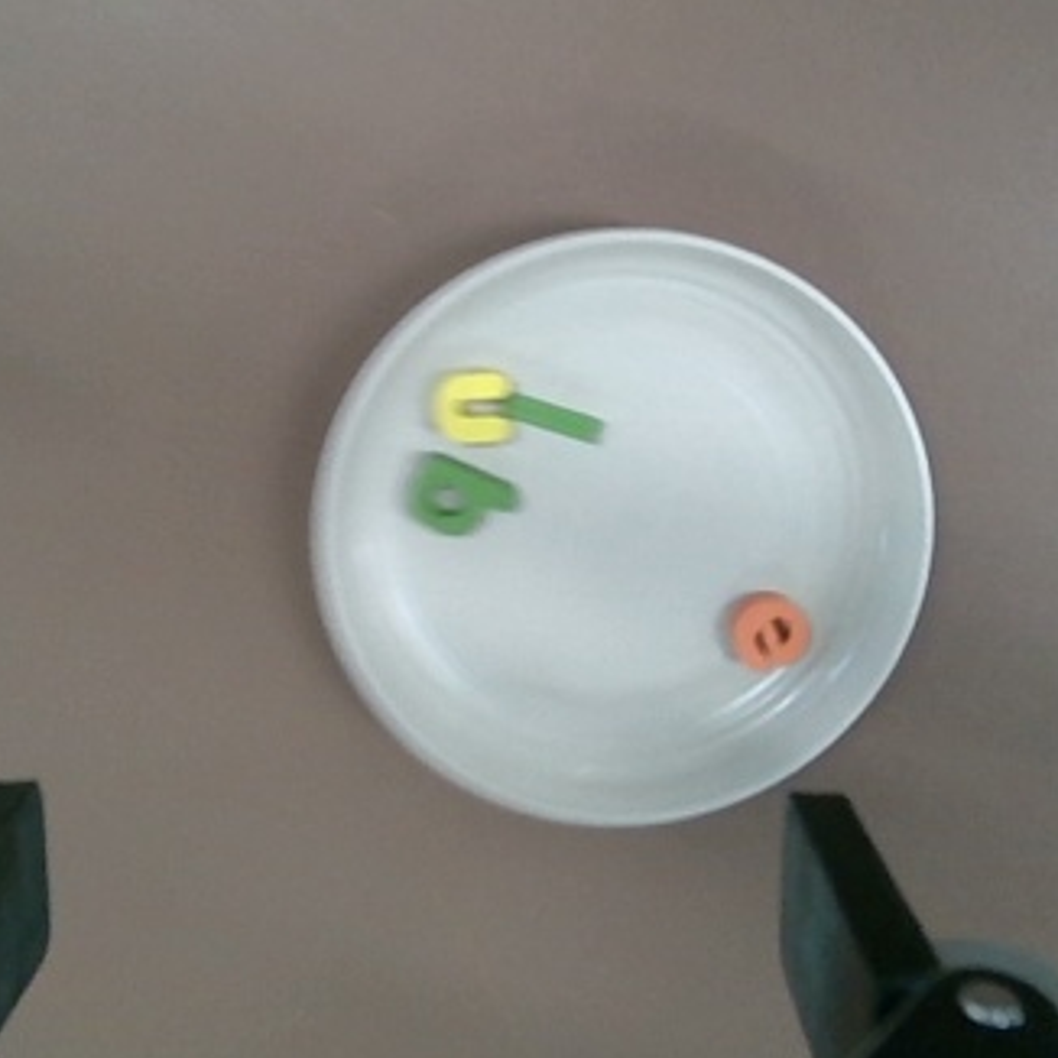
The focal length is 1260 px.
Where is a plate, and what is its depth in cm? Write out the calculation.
Location: (670, 436)
Opposite edges: (313, 527), (929, 527)
Apparent size = 929 - 313 = 616 px
Physical size ~ 19.9 cm
Distance = focal length * physical size / apparent size = 1260 * 19.9 / 616 = 40.7 cm
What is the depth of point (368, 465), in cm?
41.0
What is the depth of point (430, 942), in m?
0.453
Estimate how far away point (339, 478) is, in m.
0.402
